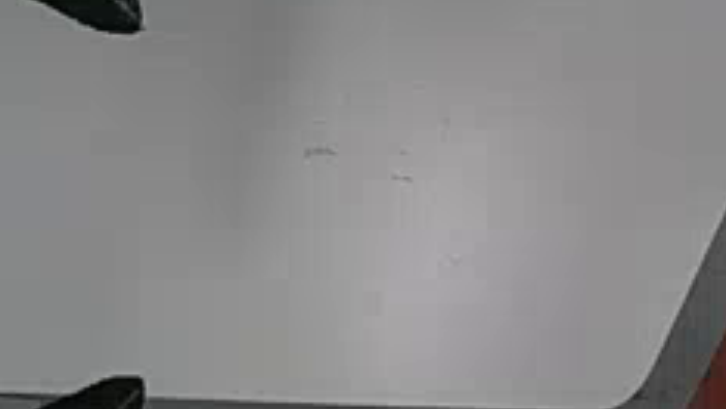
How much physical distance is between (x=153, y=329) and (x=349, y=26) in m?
0.167

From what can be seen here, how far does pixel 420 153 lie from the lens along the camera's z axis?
345 millimetres

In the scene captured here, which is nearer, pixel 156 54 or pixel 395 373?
pixel 156 54

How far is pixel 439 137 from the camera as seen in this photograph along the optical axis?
346 millimetres

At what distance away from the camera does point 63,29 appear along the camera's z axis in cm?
26.3

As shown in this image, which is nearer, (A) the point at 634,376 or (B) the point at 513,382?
(B) the point at 513,382

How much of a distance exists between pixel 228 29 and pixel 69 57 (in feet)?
0.203

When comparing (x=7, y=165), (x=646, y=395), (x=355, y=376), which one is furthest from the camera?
(x=646, y=395)

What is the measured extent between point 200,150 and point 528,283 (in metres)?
0.218

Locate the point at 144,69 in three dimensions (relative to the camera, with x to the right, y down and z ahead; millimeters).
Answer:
(-88, -55, 279)

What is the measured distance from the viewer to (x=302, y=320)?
0.352 m

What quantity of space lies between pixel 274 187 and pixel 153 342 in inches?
3.63

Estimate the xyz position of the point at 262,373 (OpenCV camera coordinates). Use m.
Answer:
(-0.051, 0.088, 0.353)

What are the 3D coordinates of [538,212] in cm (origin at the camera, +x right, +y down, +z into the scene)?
(10.4, 0.5, 39.3)

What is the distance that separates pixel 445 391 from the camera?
0.412 meters

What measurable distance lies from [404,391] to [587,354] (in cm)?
14.5

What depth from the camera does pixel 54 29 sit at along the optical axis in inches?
10.28

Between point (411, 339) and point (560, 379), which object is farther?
point (560, 379)

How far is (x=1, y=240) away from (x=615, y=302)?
365mm

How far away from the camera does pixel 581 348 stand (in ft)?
1.485

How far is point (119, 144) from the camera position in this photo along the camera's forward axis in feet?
0.936

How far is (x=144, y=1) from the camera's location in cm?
27.0

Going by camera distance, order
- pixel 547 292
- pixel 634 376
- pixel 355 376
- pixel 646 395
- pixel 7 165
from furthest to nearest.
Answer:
pixel 646 395 → pixel 634 376 → pixel 547 292 → pixel 355 376 → pixel 7 165
